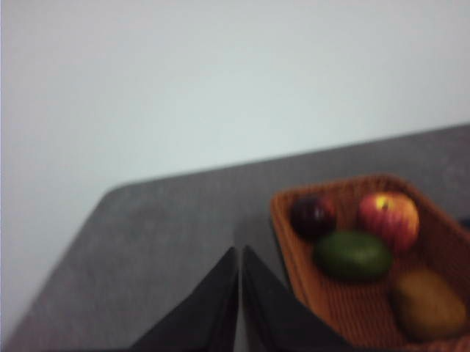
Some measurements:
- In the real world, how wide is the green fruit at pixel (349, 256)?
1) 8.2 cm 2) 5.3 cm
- 2
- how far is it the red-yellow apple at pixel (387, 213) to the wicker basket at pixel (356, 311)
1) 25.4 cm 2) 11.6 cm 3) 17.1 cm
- 2
